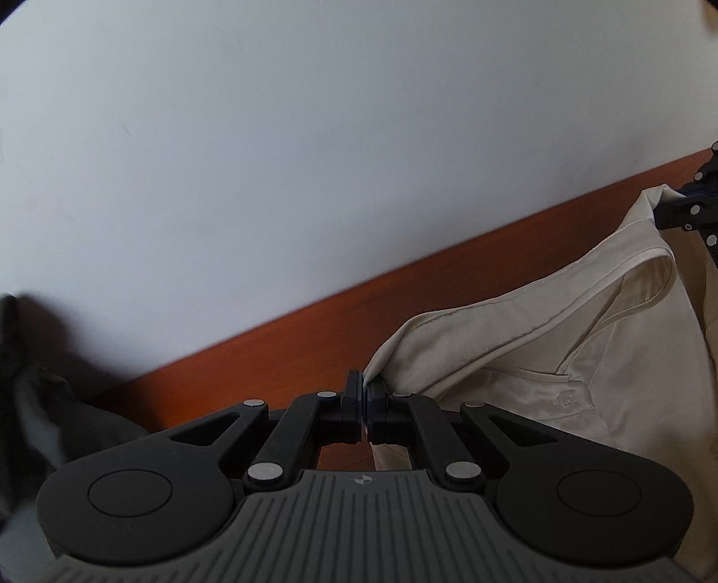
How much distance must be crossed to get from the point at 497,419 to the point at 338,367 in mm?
155

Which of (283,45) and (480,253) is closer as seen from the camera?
(283,45)

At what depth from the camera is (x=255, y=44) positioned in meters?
0.141

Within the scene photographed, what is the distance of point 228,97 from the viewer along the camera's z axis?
6.32 inches

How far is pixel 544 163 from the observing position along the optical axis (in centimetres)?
28.2

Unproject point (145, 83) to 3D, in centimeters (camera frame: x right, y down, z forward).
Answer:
(-12.5, -12.0, 13.1)

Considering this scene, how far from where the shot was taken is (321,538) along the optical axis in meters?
0.044

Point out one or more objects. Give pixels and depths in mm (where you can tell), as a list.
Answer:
- white wall (314, 157): 214 mm
- dark grey garment (41, 395)
- reddish-brown table (278, 350): 247 mm
- cream collared shirt (561, 350)

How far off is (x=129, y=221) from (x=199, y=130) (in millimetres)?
85

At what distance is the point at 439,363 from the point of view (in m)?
0.138

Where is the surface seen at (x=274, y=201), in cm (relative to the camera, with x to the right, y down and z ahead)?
(-6.7, -6.9, 23.0)

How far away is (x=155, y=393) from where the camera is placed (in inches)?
9.74

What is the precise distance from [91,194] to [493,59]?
29.4 centimetres

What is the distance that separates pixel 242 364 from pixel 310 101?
19.4 centimetres

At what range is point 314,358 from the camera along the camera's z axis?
0.237m

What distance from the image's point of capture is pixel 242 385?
237 mm

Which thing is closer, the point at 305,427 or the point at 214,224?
the point at 305,427

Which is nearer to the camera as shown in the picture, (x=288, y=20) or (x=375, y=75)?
(x=288, y=20)
